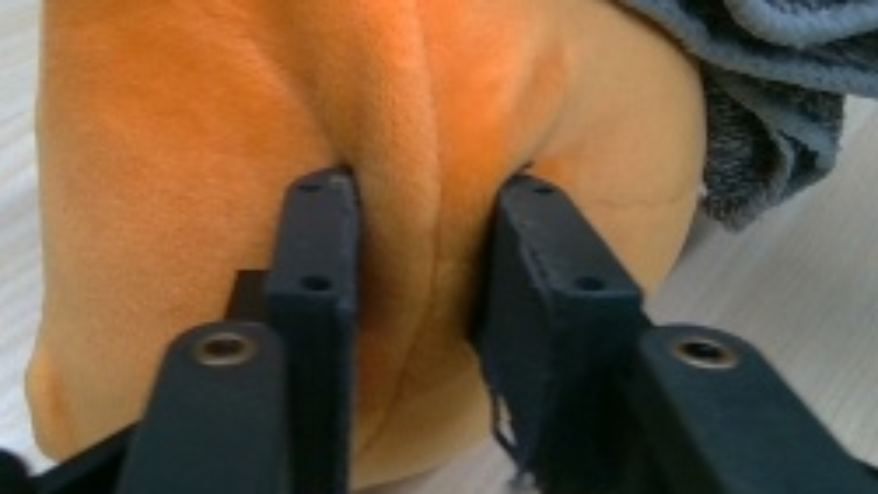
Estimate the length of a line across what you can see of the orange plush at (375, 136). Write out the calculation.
True size ≈ 11.1 cm
Opposite edges: (40, 136), (701, 136)
Size in pixels = 701 - 40 = 661 px
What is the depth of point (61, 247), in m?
0.11
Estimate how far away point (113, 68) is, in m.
0.10
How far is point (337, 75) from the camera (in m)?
0.10
